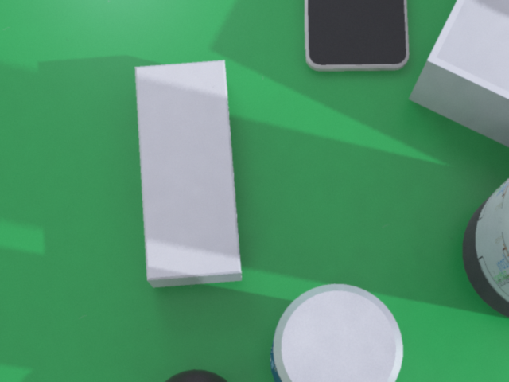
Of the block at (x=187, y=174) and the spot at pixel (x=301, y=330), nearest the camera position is the spot at pixel (x=301, y=330).
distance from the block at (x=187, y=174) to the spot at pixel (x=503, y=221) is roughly 19.3 cm
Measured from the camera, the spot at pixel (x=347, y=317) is 51.2 cm away.
